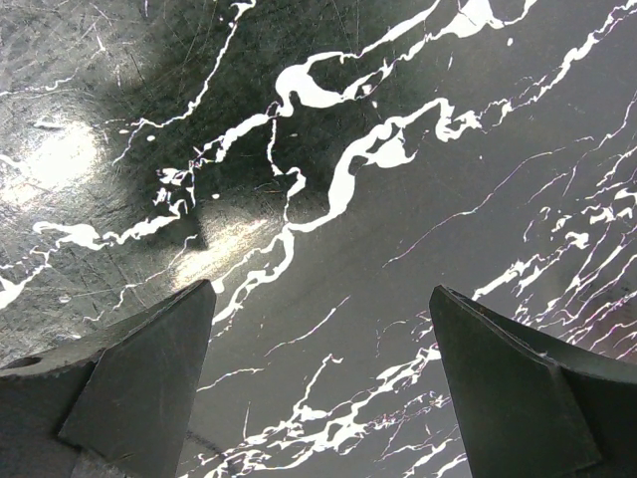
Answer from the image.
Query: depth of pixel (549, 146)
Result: Roughly 19.9 cm.
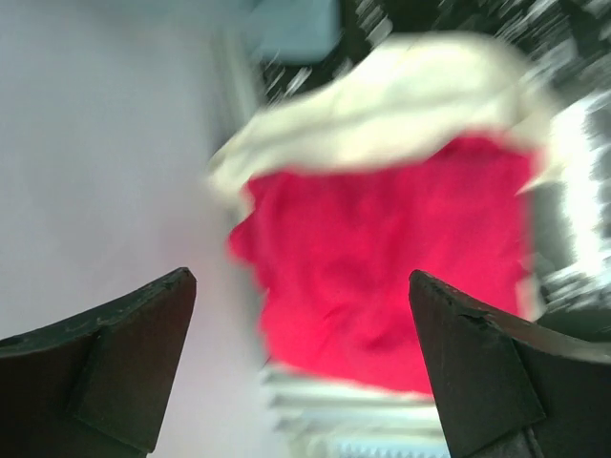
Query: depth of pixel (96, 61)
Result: Roughly 25.2 cm.
